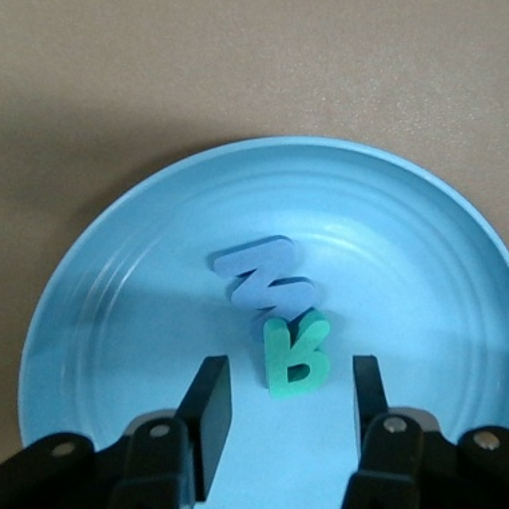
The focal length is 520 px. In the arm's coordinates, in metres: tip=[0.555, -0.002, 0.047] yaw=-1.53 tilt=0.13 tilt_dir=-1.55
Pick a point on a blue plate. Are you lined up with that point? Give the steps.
Blue plate: at (418, 281)
Where the gripper would land: (283, 331)
Error right in the picture: about 0.057 m
Error up in the picture: about 0.017 m
Picture right, in the arm's axes = (cos(yaw), sin(yaw)) = (cos(-1.53), sin(-1.53)) = (0.041, -0.999)
Picture up, in the arm's axes = (-sin(yaw), cos(yaw)) = (0.999, 0.041)
Move = error right * picture right + error up * picture up = 0.057 * (0.041, -0.999) + 0.017 * (0.999, 0.041) = (0.019, -0.056) m
Target = tip + move = (0.555, -0.002) + (0.019, -0.056) = (0.574, -0.058) m
Length of the move = sqrt(0.019^2 + (-0.056)^2) = 0.059 m
Lined up (within 0.02 m)? 0.059 >= 0.02, so no
